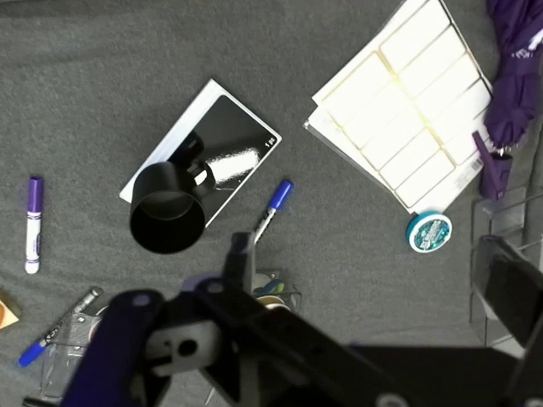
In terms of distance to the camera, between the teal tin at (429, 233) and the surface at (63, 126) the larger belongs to the teal tin at (429, 233).
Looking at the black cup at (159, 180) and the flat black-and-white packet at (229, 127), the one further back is the flat black-and-white packet.
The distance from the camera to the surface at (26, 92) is 484 mm.
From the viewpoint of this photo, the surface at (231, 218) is 625 mm away.
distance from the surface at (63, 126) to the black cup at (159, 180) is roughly 143 mm
